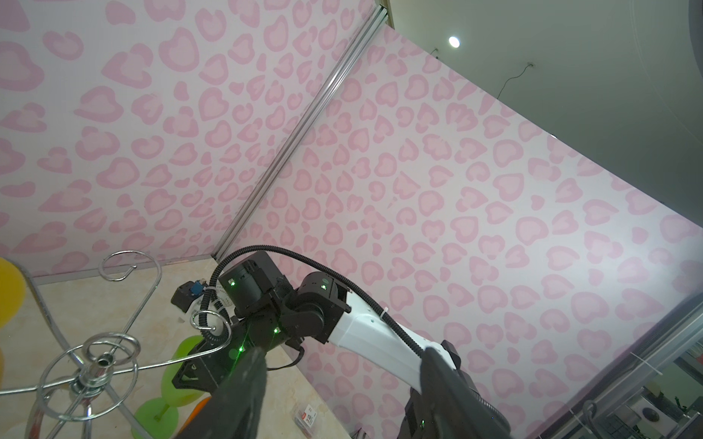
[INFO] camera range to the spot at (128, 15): 37.5 centimetres
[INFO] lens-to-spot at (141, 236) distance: 63.6 centimetres
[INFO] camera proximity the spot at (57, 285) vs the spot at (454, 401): The spot at (454, 401)
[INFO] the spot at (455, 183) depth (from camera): 73.5 centimetres
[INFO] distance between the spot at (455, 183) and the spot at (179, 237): 83.0 centimetres
